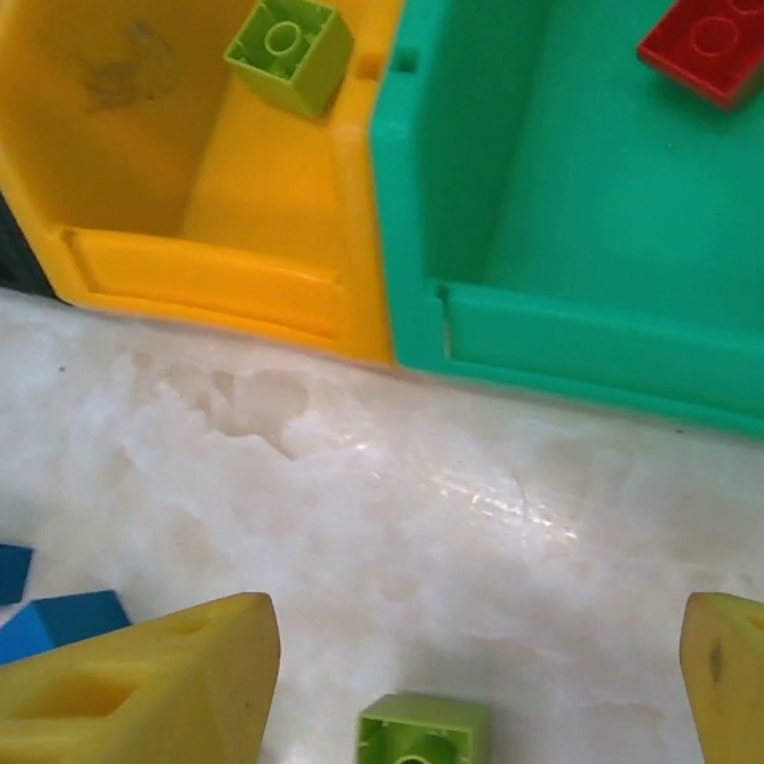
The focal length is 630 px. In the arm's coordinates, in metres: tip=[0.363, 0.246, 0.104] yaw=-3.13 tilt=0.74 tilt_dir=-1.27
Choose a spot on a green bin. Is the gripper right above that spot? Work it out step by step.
Green bin: at (635, 239)
Spot straight below the gripper: (557, 587)
Offset right in the picture ≈ 0.029 m
Offset up in the picture ≈ 0.104 m
Picture right, in the arm's axes = (cos(yaw), sin(yaw)) = (cos(-3.13), sin(-3.13)) = (-1.000, -0.012)
Picture up, in the arm's axes = (-sin(yaw), cos(yaw)) = (0.012, -1.000)
Move = offset right × picture right + offset up × picture up = 0.029 × (-1.000, -0.012) + 0.104 × (0.012, -1.000) = (-0.028, -0.104) m
Goal = tip + move = (0.363, 0.246) + (-0.028, -0.104) = (0.335, 0.142) m
Distance to move = √((-0.028)² + (-0.104)²) = 0.108 m
Lined up (within 0.02 m)? 0.108 ≥ 0.02, so no
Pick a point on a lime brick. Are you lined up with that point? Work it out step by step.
Lime brick: at (290, 51)
Spot straight below the gripper: (557, 587)
Offset right in the picture ≈ -0.079 m
Offset up in the picture ≈ 0.174 m
Picture right, in the arm's axes = (cos(yaw), sin(yaw)) = (cos(-3.13), sin(-3.13)) = (-1.000, -0.012)
Picture up, in the arm's axes = (-sin(yaw), cos(yaw)) = (0.012, -1.000)
Move = offset right × picture right + offset up × picture up = -0.079 × (-1.000, -0.012) + 0.174 × (0.012, -1.000) = (0.081, -0.173) m
Goal = tip + move = (0.363, 0.246) + (0.081, -0.173) = (0.444, 0.073) m
Distance to move = √(0.081² + (-0.173)²) = 0.191 m
Lined up (within 0.02 m)? 0.191 ≥ 0.02, so no
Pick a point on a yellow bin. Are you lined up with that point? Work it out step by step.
Yellow bin: at (206, 191)
Spot straight below the gripper: (557, 587)
Offset right in the picture ≈ -0.124 m
Offset up in the picture ≈ 0.140 m
Picture right, in the arm's axes = (cos(yaw), sin(yaw)) = (cos(-3.13), sin(-3.13)) = (-1.000, -0.012)
Picture up, in the arm's axes = (-sin(yaw), cos(yaw)) = (0.012, -1.000)
Move = offset right × picture right + offset up × picture up = -0.124 × (-1.000, -0.012) + 0.140 × (0.012, -1.000) = (0.126, -0.139) m
Goal = tip + move = (0.363, 0.246) + (0.126, -0.139) = (0.489, 0.107) m
Distance to move = √(0.126² + (-0.139)²) = 0.188 m
Lined up (within 0.02 m)? 0.188 ≥ 0.02, so no
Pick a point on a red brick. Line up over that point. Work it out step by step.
Red brick: at (731, 40)
Spot straight below the gripper: (557, 587)
Offset right in the picture ≈ 0.059 m
Offset up in the picture ≈ 0.150 m
Picture right, in the arm's axes = (cos(yaw), sin(yaw)) = (cos(-3.13), sin(-3.13)) = (-1.000, -0.012)
Picture up, in the arm's axes = (-sin(yaw), cos(yaw)) = (0.012, -1.000)
Move = offset right × picture right + offset up × picture up = 0.059 × (-1.000, -0.012) + 0.150 × (0.012, -1.000) = (-0.057, -0.151) m
Goal = tip + move = (0.363, 0.246) + (-0.057, -0.151) = (0.306, 0.095) m
Distance to move = √((-0.057)² + (-0.151)²) = 0.161 m
Lined up before moving (within 0.02 m)? 0.161 ≥ 0.02, so no
